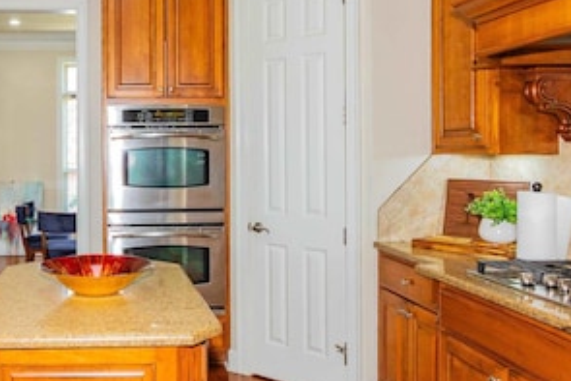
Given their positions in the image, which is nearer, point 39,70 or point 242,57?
point 242,57

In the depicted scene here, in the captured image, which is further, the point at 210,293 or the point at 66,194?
the point at 66,194

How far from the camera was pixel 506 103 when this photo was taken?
2.92 meters

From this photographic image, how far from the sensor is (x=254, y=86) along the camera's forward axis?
3853 mm

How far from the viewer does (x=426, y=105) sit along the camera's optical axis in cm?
353

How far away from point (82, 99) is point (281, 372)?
2.27 metres

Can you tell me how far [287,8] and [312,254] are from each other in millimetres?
1413

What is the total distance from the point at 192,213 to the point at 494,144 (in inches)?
71.2

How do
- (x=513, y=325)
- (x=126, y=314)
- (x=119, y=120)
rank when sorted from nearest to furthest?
(x=126, y=314), (x=513, y=325), (x=119, y=120)

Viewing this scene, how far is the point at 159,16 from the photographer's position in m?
3.86

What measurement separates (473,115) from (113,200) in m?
2.09

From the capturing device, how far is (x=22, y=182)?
304 inches

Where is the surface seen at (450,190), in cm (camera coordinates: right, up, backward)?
(80, 1, -347)

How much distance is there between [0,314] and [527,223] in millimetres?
2015

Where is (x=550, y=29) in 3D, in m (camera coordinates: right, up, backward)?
(0.77, 0.49, -2.09)

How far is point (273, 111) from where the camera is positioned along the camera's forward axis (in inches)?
149

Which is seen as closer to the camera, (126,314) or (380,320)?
(126,314)

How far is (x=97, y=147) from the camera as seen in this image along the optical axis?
4445mm

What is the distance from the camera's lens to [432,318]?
117 inches

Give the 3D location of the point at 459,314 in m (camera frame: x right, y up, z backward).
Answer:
(0.60, -0.44, -2.48)

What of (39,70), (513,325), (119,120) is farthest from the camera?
(39,70)

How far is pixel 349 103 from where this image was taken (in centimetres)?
352

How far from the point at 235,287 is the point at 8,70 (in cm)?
533
